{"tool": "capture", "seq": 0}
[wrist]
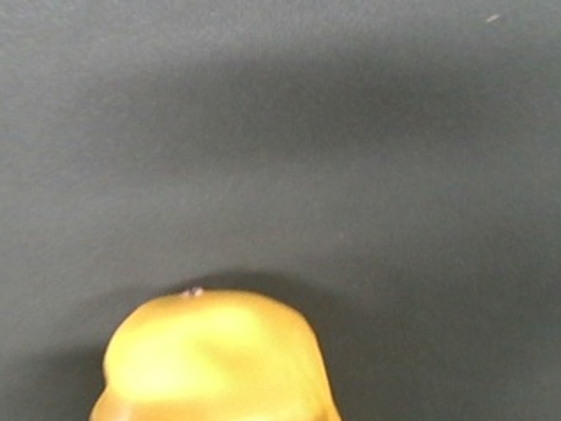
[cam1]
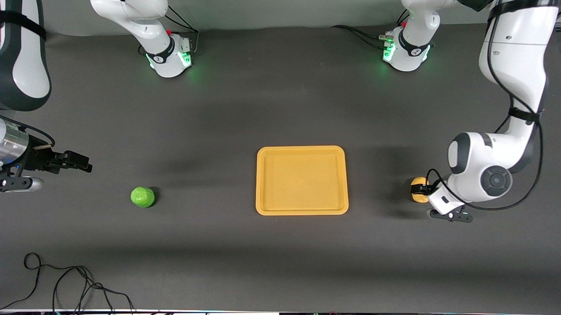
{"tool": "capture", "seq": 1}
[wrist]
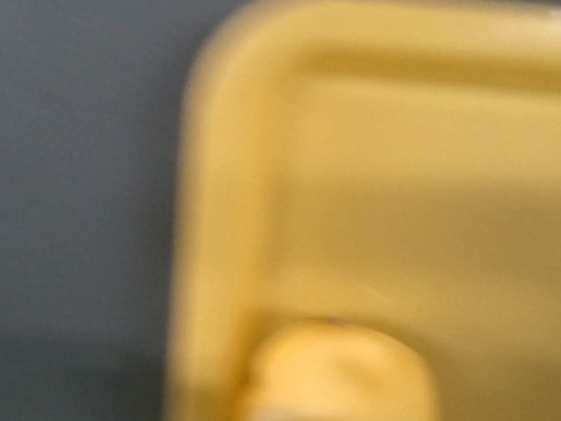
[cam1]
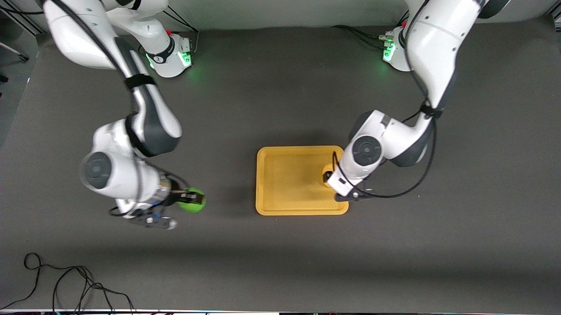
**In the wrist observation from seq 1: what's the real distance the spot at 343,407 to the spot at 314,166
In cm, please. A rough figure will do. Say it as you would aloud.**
Eight centimetres.

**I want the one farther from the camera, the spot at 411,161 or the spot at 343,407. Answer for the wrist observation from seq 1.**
The spot at 411,161.

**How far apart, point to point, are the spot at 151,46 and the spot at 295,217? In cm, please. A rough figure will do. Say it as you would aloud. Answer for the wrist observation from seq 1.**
Seven centimetres.

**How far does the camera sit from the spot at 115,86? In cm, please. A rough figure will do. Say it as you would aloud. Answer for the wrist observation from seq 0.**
Seventeen centimetres.

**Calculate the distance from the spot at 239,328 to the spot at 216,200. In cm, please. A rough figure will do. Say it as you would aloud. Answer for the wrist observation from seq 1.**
Five centimetres.

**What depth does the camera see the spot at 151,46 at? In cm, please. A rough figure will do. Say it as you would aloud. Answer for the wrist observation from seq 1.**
Twenty-two centimetres.

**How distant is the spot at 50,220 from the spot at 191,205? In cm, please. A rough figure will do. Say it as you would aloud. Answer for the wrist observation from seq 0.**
Four centimetres.

